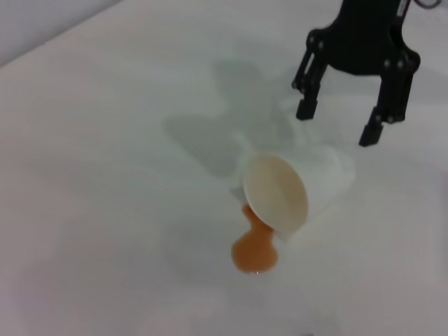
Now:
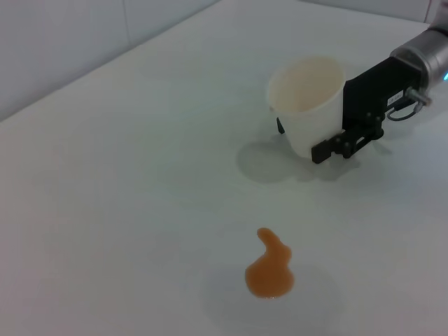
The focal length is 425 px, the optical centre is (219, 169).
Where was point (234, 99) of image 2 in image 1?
[214, 68]
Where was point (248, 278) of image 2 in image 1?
[234, 255]
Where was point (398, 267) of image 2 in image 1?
[375, 243]
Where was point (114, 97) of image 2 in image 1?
[88, 62]
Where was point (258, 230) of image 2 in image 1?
[243, 207]
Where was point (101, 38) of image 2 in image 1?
out of view
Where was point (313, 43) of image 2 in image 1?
[292, 9]
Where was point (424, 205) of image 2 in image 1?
[399, 182]
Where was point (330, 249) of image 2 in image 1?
[312, 226]
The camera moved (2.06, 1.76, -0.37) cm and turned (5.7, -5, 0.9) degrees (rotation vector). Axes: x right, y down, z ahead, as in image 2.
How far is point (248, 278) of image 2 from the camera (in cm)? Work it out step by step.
Same point in image 1: (234, 255)
Lens distortion: small
Corrected for the turn = (234, 255) rotated by (-5.7, 5, -0.9) degrees = (274, 300)
Shift in x = 274 - 248 = 26 px
Pixels from centre = 274 - 219 = 55 px
Depth = (focal length * move right - pixels from centre * move ahead) / shift = (425 * 2.06 - 55 * (-0.37)) / 26 = (875.5 - (-20.35)) / 26 = 895.85 / 26 = 34.5 cm
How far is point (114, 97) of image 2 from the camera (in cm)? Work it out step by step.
Same point in image 1: (88, 62)
Lens distortion: small
Corrected for the turn = (88, 62) rotated by (-5.7, 5, -0.9) degrees = (129, 110)
Shift in x = 129 - 114 = 15 px
Pixels from centre = 129 - 219 = -90 px
Depth = (focal length * move right - pixels from centre * move ahead) / shift = (425 * 2.06 - (-90) * (-0.37)) / 15 = (875.5 - 33.3) / 15 = 842.2 / 15 = 56.1 cm
